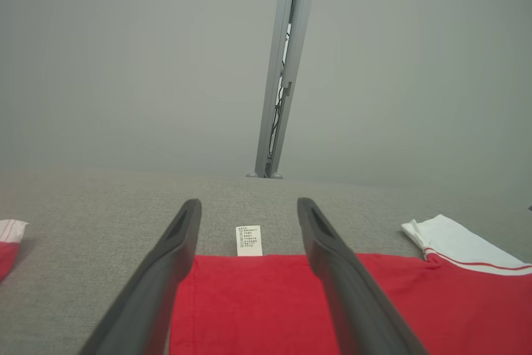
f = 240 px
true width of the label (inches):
1.0
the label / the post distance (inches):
19.5
